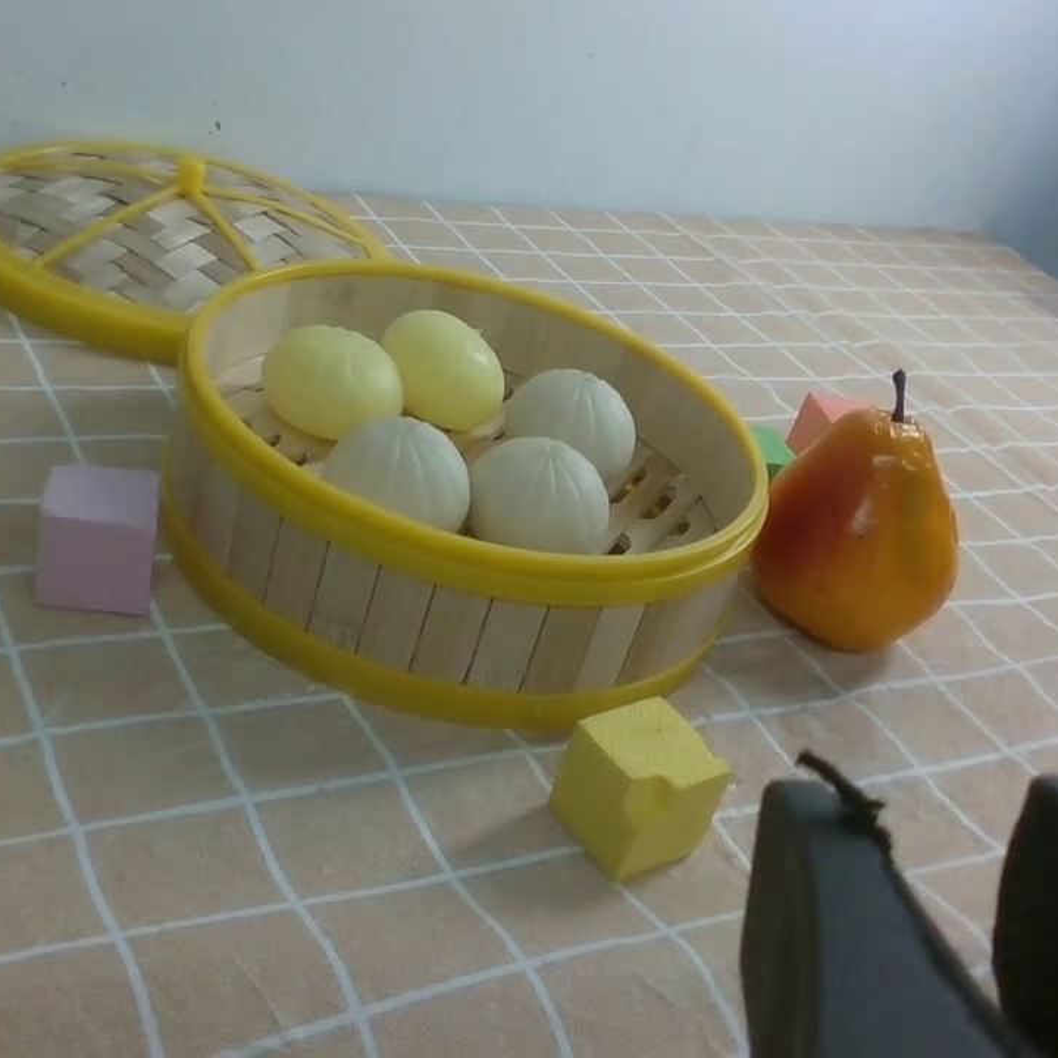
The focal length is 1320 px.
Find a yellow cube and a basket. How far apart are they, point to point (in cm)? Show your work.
Yellow cube: at (639, 783), depth ≈ 37.9 cm
Basket: at (463, 629), depth ≈ 41.4 cm
Gap across the image ≈ 6.5 cm
Depth gap = 41.4 − 37.9 = 3.5 cm
Straight-line distance = √(gap across the image² + depth gap²) = √(6.5² + 3.5²) = 7.4 cm
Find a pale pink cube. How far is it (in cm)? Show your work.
Location: (97, 497)
Opposite edges: (91, 611), (103, 466)
Apparent size = √((103 − 91)² + (611 − 466)²) = 145 px
Physical size ≈ 4.8 cm
Depth = focal length × physical size ÷ apparent size = 1320 × 4.8 ÷ 145 = 43.7 cm
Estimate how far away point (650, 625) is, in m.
0.434
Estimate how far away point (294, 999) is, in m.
0.326
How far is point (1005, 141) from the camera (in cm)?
105.8
